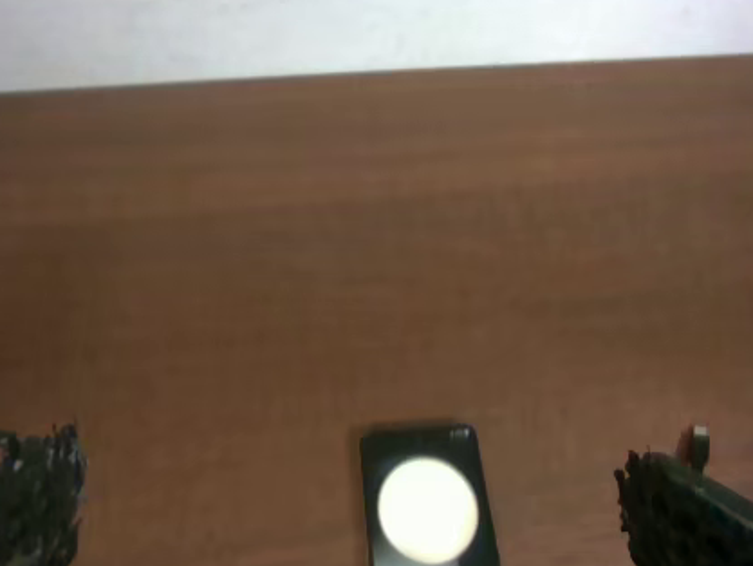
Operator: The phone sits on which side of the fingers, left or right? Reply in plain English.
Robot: It's right for the phone.
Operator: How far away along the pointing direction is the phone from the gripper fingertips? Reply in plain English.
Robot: It's 0.176 metres.
